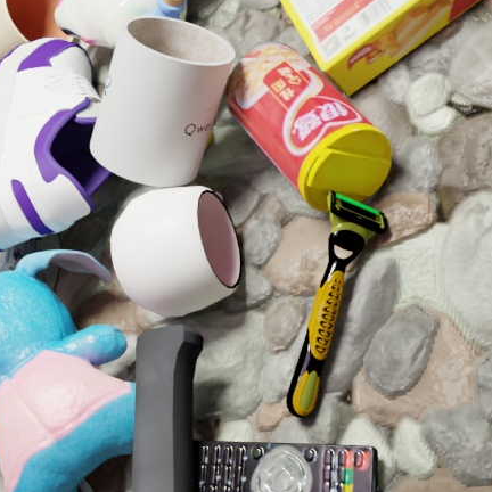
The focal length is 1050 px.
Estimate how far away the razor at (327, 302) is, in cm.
66.7
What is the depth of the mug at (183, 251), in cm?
75.0
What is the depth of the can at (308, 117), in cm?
72.5
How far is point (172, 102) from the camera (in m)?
0.730
